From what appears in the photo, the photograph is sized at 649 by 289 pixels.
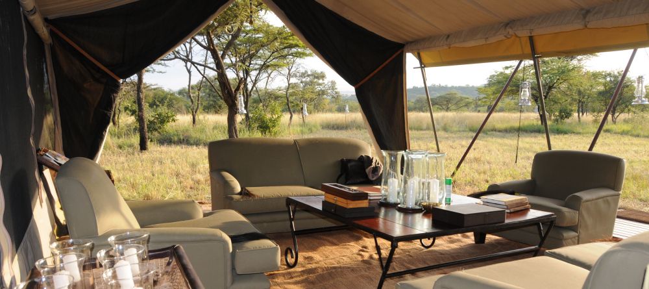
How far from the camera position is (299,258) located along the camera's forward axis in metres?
3.76

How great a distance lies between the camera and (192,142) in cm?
693

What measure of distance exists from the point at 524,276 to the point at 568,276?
0.65 ft

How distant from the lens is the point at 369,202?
338cm

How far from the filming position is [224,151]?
4.75m

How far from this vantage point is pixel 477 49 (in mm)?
5090

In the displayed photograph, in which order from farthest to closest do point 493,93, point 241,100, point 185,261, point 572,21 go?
point 493,93, point 241,100, point 572,21, point 185,261

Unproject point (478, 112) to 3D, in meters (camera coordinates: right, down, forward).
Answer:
(3.23, -0.67, 9.95)

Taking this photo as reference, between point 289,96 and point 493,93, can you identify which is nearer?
point 289,96

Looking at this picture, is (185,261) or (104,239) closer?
(185,261)

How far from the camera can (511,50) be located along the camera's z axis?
15.8 feet

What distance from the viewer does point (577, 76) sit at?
8.02 meters

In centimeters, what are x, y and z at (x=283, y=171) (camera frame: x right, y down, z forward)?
(-43, 27, 490)

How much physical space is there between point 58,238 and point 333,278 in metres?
1.96

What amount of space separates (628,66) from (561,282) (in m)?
3.00

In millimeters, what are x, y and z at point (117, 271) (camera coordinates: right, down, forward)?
(-544, 335, 1250)

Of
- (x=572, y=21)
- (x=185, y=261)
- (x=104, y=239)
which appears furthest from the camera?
(x=572, y=21)

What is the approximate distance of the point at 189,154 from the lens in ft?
22.4

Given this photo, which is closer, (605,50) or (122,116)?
(605,50)

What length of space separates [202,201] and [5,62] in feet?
14.0

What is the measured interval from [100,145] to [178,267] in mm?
3255

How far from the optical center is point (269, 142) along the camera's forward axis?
5023mm

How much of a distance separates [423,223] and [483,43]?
8.11ft
